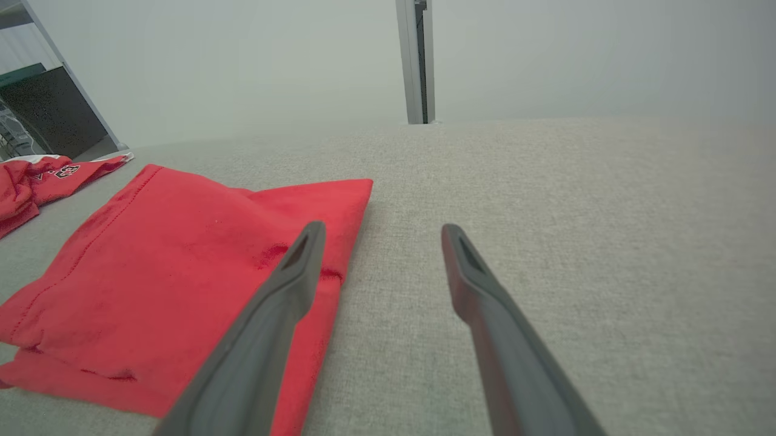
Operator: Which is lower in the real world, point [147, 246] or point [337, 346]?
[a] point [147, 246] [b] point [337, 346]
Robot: [b] point [337, 346]
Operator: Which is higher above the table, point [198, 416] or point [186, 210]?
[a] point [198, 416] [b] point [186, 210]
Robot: [a] point [198, 416]
